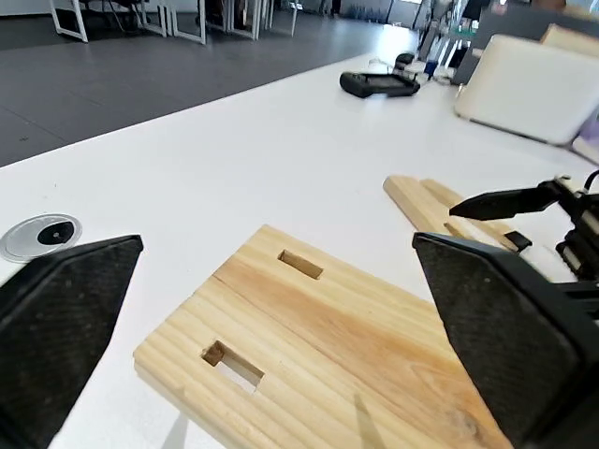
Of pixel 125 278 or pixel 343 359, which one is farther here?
pixel 343 359

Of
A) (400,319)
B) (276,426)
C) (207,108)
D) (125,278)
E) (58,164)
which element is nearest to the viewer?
(125,278)

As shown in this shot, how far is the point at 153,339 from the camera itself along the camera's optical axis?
0.18 metres

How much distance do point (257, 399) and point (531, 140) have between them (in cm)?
86.0

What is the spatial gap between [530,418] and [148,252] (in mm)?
282

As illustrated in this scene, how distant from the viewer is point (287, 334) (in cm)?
19.1

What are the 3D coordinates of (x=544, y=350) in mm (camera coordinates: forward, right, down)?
(49, 43, 20)

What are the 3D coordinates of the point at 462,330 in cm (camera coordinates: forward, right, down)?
(7.3, 4.3, 2.5)

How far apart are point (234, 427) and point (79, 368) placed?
0.345 ft

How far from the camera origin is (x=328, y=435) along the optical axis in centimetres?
14.7

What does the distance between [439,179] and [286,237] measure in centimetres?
32.3

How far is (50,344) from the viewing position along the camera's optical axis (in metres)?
0.06

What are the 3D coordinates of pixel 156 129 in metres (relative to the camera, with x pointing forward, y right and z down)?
(0.446, -0.215, -0.164)

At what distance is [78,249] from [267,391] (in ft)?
0.42

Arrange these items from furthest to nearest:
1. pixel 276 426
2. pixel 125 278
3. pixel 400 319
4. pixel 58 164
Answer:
pixel 58 164, pixel 400 319, pixel 276 426, pixel 125 278

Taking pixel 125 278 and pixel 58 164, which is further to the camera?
pixel 58 164

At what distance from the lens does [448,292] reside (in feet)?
0.26

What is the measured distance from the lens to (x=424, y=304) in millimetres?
223

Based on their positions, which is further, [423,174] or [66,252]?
[423,174]

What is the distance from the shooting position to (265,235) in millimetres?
263

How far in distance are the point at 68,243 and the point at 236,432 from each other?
0.754ft

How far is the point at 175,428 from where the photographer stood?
0.546ft

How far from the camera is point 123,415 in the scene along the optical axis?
0.17m
